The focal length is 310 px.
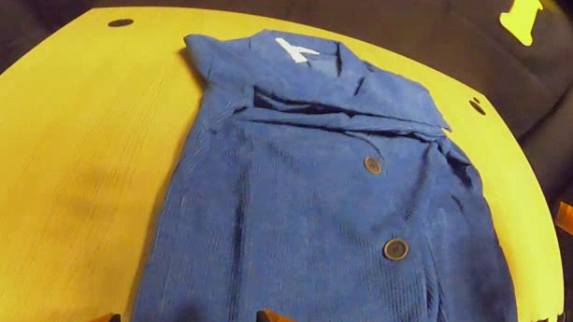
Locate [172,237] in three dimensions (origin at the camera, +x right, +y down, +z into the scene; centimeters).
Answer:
(-7.9, 6.1, 19.2)

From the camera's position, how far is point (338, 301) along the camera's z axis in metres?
0.195

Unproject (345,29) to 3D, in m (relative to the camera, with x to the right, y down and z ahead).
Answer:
(0.161, -0.348, 0.635)

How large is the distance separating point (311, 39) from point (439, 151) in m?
0.317

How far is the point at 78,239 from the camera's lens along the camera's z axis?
7.12 inches

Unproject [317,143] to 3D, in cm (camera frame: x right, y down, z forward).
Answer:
(3.2, -2.1, 31.0)

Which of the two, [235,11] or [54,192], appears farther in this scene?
[235,11]

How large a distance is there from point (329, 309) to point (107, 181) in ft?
0.719

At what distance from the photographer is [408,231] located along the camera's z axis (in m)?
0.255

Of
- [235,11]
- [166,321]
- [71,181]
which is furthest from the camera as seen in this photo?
[235,11]

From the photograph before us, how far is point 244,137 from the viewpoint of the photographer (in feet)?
0.937

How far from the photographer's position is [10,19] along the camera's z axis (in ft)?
1.407

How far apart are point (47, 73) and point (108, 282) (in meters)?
0.386

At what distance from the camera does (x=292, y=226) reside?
0.229m

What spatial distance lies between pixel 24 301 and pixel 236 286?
164 millimetres

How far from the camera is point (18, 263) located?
5.83 inches

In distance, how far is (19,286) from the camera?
13.6 cm

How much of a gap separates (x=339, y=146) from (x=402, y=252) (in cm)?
13.7

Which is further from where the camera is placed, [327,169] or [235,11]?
[235,11]

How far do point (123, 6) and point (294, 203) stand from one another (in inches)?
25.51

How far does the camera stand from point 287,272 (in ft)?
0.656

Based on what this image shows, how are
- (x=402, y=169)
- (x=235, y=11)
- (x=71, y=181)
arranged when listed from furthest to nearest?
(x=235, y=11) > (x=402, y=169) > (x=71, y=181)

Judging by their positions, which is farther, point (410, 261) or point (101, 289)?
point (410, 261)
